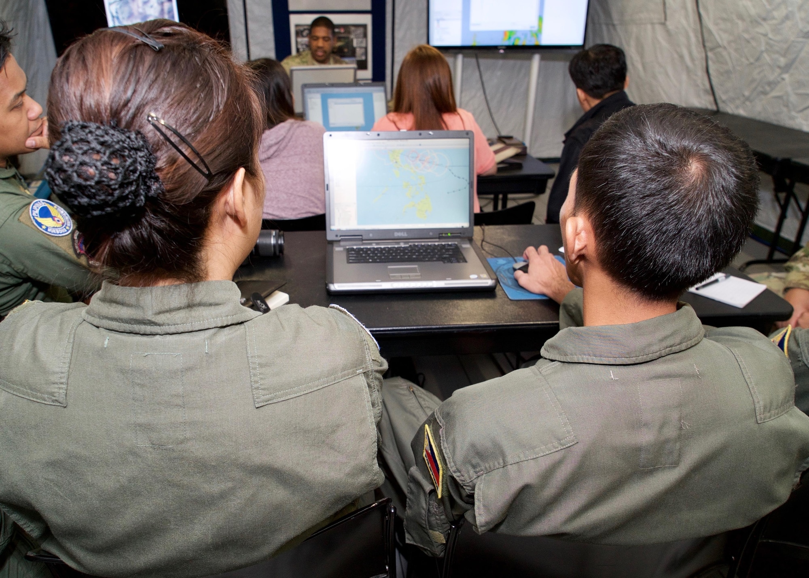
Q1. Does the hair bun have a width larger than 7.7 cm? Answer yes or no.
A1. yes

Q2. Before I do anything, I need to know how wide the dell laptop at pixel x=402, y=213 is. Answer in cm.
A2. 34.0 cm

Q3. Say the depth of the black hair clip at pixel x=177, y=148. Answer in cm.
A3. 62.3 cm

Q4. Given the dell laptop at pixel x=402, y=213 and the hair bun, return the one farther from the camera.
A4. the dell laptop

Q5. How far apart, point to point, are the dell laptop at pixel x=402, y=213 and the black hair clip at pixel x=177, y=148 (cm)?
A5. 67.0 cm

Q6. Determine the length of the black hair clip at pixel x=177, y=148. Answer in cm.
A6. 8.9 cm

